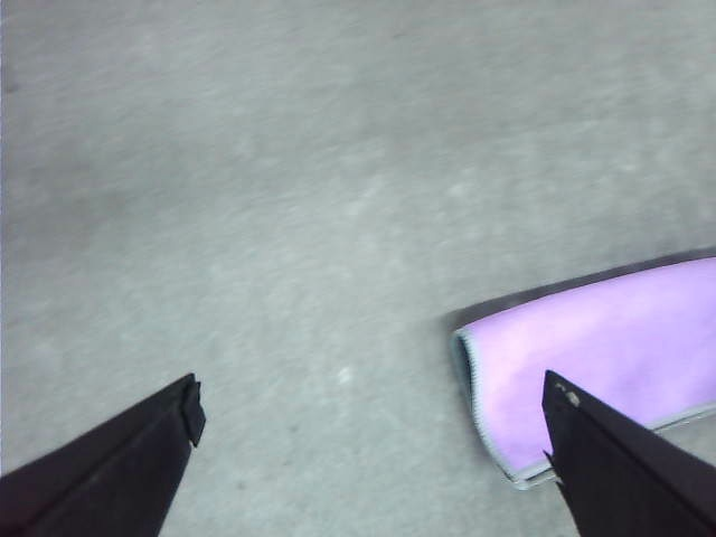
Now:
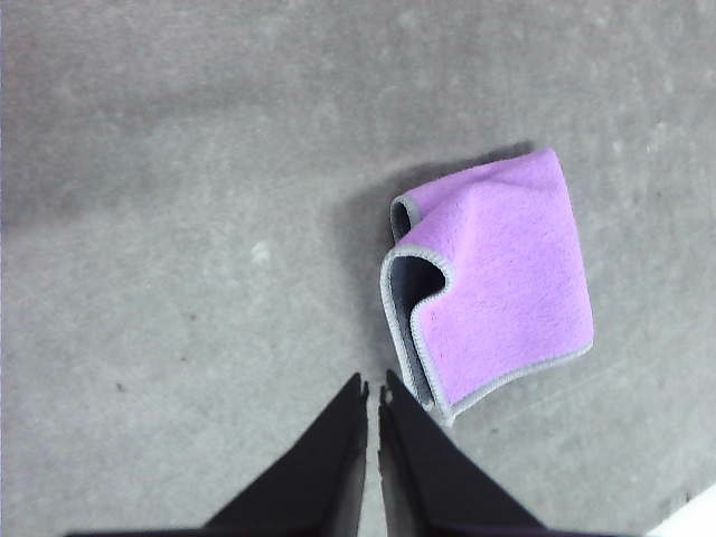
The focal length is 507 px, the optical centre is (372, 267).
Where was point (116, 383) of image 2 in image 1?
[238, 482]
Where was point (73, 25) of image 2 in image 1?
[220, 224]
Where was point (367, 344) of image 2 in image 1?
[434, 452]
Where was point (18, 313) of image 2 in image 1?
hidden
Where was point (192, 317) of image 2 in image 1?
[294, 429]
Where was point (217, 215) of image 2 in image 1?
[313, 348]
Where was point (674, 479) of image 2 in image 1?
out of view
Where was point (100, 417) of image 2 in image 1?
[225, 510]
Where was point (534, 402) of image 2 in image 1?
hidden
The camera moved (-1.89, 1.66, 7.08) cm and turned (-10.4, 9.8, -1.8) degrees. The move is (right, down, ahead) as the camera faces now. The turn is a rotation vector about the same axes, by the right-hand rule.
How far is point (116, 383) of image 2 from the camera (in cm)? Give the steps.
In image 1: (238, 482)
Lens distortion: small
Without the rotation = (238, 482) rotated by (10.4, -9.8, 1.8) degrees = (145, 384)
Disparity in x = 145 − 116 = 29 px
Pixels from centre = 145 − 372 = -227 px
Depth = (focal length × move right − pixels from centre × move ahead) ÷ disparity = (507 × (-1.89) − (-227) × 7.08) ÷ 29 = (-958.23 − (-1607.16)) ÷ 29 = 648.93 ÷ 29 = 22.4 cm
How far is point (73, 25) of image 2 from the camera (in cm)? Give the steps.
In image 1: (220, 224)
Lens distortion: small
Without the rotation = (220, 224) rotated by (10.4, -9.8, 1.8) degrees = (115, 115)
Disparity in y = 115 − 25 = 90 px
Pixels from centre = 115 − 267 = -152 px
Depth = (focal length × move down − pixels from centre × move ahead) ÷ disparity = (507 × 1.66 − (-152) × 7.08) ÷ 90 = (841.62 − (-1076.16)) ÷ 90 = 1917.78 ÷ 90 = 21.3 cm
